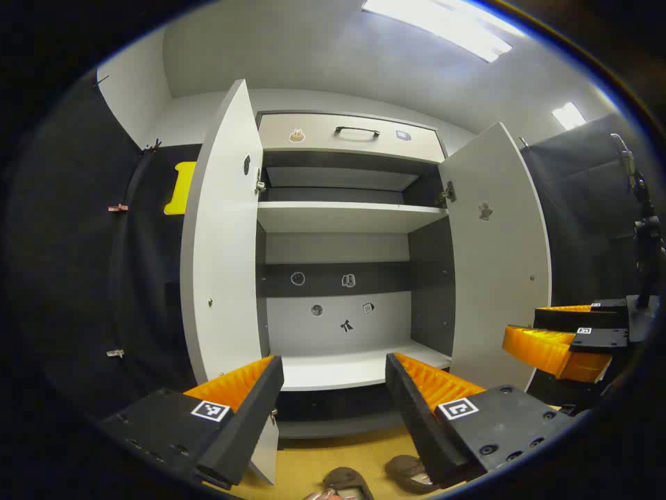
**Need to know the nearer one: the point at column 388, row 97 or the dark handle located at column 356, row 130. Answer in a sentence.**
The dark handle located at column 356, row 130 is nearer the lens.

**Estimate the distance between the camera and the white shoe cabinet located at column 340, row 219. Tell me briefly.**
About 591mm from the camera.

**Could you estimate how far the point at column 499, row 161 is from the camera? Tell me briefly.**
Maybe 325mm.

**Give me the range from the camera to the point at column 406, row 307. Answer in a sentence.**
I'd estimate 724mm.

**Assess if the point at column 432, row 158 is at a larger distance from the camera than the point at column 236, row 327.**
Yes.

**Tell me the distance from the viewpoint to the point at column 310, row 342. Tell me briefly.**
Depth: 667mm.

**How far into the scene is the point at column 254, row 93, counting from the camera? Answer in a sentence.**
The depth is 1319mm.

